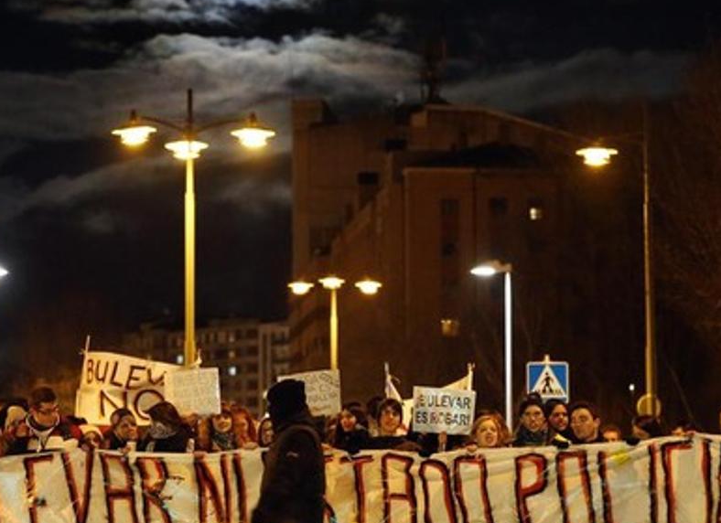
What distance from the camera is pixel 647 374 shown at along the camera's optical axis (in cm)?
3483

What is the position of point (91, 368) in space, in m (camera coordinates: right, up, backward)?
(-3.26, -1.29, -25.60)

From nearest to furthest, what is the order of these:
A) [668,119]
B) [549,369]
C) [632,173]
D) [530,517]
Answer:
[530,517], [549,369], [668,119], [632,173]

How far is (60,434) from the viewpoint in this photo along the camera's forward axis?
17.4m

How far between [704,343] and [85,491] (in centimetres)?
4723

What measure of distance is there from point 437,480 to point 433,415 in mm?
2130

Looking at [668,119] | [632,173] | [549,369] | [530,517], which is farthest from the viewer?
[632,173]

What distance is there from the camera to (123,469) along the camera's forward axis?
16460 millimetres

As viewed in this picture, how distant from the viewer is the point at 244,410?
20.4 m

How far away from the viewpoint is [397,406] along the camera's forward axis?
56.7 ft

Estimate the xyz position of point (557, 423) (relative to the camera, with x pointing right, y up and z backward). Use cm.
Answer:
(163, -134, -1761)

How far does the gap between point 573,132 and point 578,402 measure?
46805mm

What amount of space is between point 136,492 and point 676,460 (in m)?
4.16

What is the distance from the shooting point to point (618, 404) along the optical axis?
6705 cm

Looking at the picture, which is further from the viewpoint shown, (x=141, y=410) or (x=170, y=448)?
(x=141, y=410)

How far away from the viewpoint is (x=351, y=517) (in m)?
16.3

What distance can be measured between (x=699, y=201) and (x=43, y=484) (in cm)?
2878

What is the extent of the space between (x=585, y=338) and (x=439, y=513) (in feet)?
174

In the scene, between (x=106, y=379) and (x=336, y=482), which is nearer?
(x=336, y=482)

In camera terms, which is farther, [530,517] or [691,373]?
[691,373]

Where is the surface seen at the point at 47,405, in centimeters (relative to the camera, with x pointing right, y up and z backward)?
(-250, -115, -1687)

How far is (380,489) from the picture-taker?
1641 centimetres

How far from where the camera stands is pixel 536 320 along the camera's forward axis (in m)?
73.8
